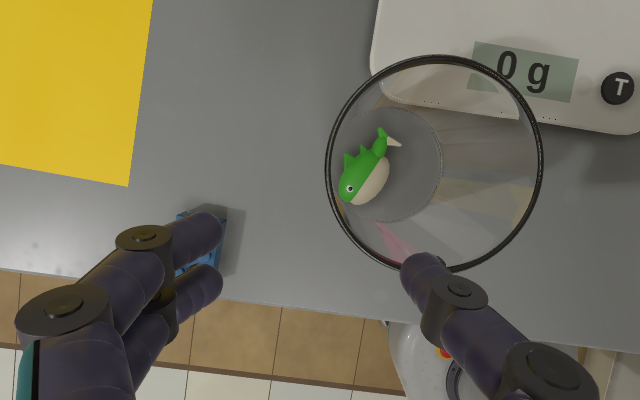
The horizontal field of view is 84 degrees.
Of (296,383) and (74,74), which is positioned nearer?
(74,74)

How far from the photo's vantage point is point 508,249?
0.751ft

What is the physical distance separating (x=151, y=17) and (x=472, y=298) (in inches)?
8.73

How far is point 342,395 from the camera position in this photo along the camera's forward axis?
105.1 cm

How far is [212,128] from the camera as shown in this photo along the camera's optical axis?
214 mm

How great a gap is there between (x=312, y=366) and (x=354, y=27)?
3.325 ft

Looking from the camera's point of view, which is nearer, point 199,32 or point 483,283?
point 199,32

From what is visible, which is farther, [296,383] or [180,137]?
[296,383]

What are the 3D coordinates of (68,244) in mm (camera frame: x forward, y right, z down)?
(218, -153, 27)

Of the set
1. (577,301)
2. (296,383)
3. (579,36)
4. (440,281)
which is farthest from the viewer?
(296,383)

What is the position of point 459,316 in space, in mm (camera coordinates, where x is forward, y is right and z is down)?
(72, 28, 23)

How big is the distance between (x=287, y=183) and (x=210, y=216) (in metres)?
0.134

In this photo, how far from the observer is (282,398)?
1.046 metres

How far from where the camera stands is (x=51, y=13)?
0.203 m

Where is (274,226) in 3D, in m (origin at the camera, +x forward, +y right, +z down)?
(0.222, -0.028, 0.016)

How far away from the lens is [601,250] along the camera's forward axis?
0.231 meters

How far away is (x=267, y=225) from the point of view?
221 mm

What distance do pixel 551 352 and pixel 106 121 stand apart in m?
0.234

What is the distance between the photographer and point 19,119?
209mm

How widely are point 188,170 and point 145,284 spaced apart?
16.1 centimetres

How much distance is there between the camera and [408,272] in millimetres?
89

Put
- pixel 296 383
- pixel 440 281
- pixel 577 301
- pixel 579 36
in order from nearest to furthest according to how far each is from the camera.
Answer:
pixel 440 281 < pixel 579 36 < pixel 577 301 < pixel 296 383

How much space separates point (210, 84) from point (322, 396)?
105.9 cm
